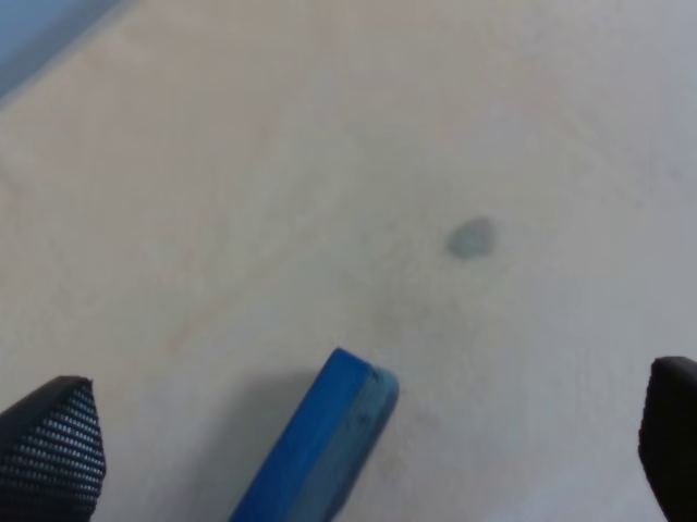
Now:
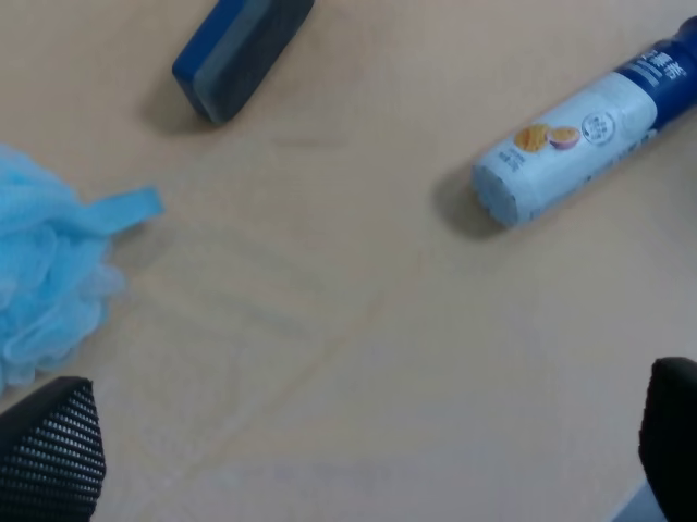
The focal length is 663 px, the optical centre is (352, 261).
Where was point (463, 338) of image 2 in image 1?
out of view
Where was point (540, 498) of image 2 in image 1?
out of view
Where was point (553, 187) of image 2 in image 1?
out of view
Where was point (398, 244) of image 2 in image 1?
out of view
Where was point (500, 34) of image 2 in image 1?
hidden
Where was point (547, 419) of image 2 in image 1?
out of view
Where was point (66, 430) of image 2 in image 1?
on the gripper
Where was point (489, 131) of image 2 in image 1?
out of view
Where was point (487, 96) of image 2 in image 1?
out of view
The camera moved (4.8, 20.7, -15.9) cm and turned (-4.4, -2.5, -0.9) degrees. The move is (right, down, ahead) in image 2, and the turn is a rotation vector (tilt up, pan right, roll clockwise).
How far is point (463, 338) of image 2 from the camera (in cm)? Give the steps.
Same point in image 1: out of view, so can't triangulate
Depth: about 40.1 cm
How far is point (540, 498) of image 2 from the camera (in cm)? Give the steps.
Same point in image 1: out of view, so can't triangulate
Depth: about 38.3 cm
